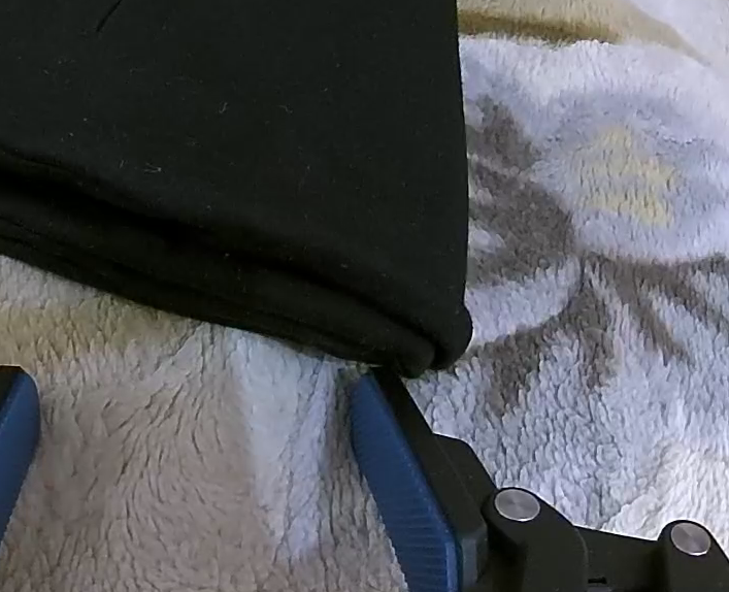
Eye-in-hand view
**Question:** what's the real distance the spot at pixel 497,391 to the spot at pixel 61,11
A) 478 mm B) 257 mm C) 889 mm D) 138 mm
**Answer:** D) 138 mm

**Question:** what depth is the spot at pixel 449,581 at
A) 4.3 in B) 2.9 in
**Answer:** B) 2.9 in

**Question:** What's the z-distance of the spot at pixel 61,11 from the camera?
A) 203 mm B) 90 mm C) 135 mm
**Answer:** C) 135 mm

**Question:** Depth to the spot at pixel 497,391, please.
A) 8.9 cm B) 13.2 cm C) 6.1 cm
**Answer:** B) 13.2 cm

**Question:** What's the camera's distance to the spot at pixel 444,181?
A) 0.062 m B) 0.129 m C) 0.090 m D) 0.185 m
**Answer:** B) 0.129 m

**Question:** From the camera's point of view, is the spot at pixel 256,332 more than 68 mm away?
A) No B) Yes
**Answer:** B) Yes

